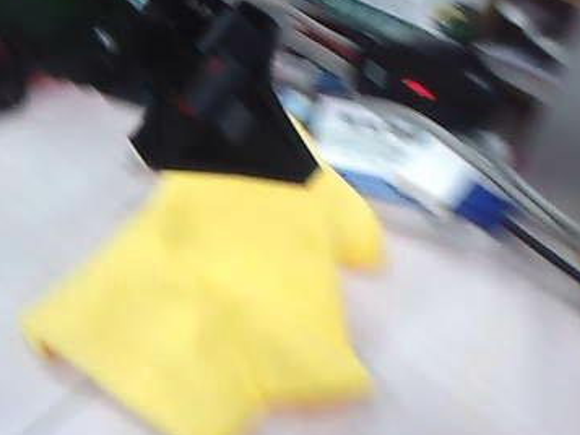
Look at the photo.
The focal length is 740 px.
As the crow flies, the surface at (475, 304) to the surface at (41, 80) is 35.8cm.
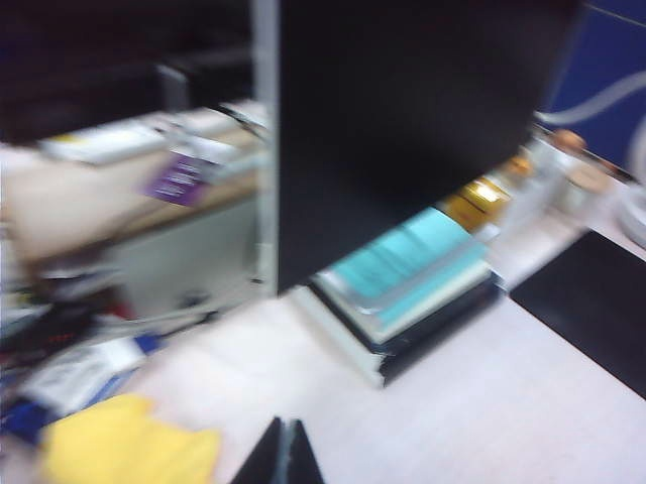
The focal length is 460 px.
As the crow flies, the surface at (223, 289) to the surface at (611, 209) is 86.7cm.
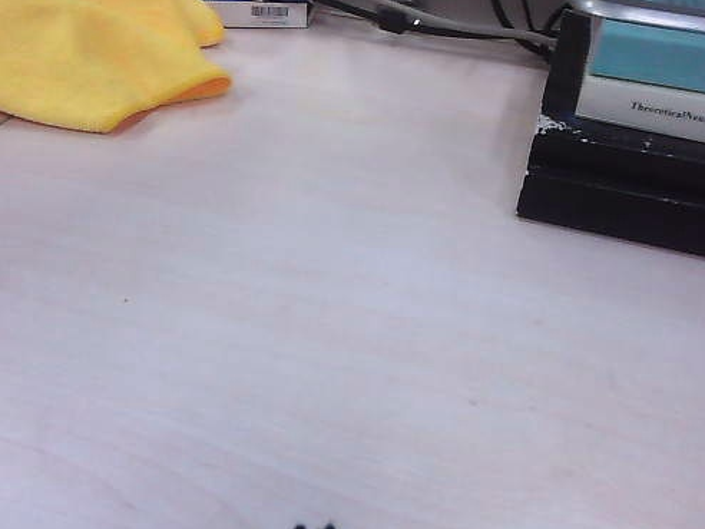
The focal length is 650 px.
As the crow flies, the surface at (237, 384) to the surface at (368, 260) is 10.0cm.
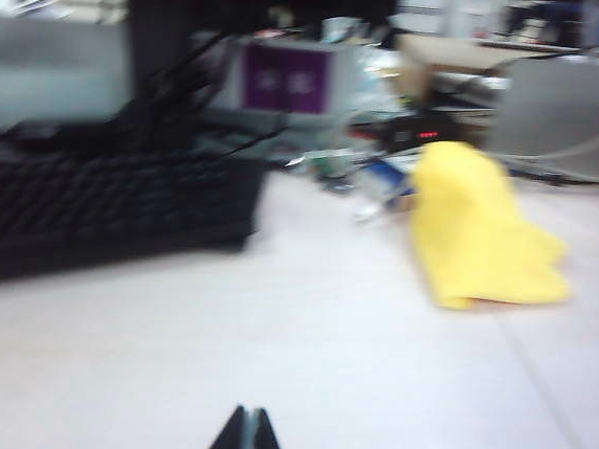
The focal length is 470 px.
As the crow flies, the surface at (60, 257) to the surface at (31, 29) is 33.2cm.
